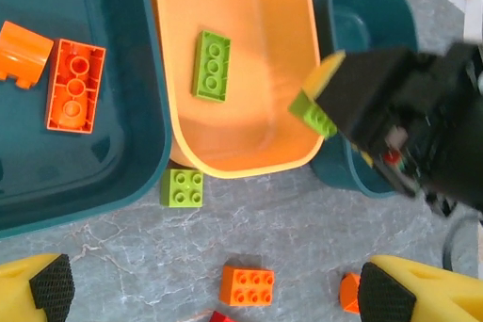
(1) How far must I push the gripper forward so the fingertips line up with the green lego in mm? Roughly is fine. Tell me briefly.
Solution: 195 mm more.
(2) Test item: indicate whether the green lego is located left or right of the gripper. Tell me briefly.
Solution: Should be left.
